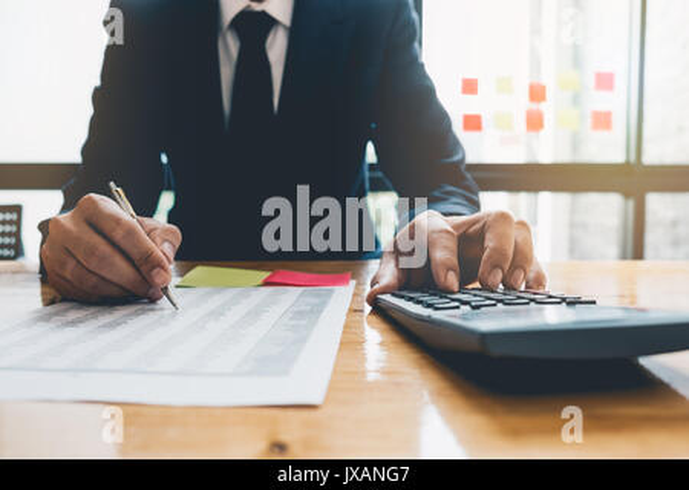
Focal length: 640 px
Which is more close to camera, the silver pen located at (132, 213) or the yellow sticky note located at (222, 277)?
a: the silver pen
b: the yellow sticky note
Answer: a
I'm wondering how far the silver pen located at (132, 213) is from the yellow sticky note located at (222, 277).
a: 4.2 in
b: 2.5 in
c: 12.3 in
d: 7.2 in
Answer: a
Looking at this photo, would you say point (431, 169) is nearer to the camera than point (677, 331)?
a: No
b: Yes
Answer: a
Using depth, how far is the pink sticky note located at (306, 279) from point (86, 408)?
a: 5.2 in
b: 11.1 in
Answer: b
farther from camera: point (86, 408) than the pink sticky note located at (306, 279)?
a: Yes
b: No
Answer: b
